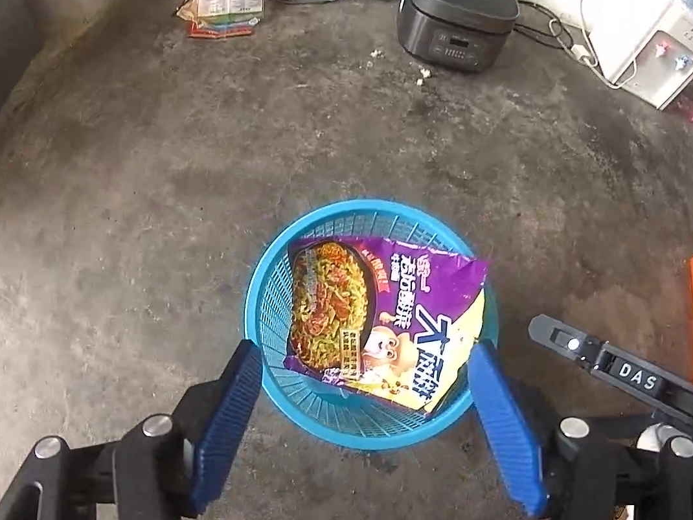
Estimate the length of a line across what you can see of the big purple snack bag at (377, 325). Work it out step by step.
Physical size ≈ 16.2 cm
Opposite edges: (364, 393), (395, 241)
Apparent size = √((395 - 364)² + (393 - 241)²) = 155 px
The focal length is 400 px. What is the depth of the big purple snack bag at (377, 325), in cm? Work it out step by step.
Depth = focal length · physical size / apparent size = 400 · 16.2 / 155 = 41.8 cm
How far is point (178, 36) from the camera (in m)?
0.754
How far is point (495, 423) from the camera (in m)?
0.092
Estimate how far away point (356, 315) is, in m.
0.410
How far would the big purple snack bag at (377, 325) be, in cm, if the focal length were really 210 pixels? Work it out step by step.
Depth = focal length · physical size / apparent size = 210 · 16.2 / 155 = 21.9 cm
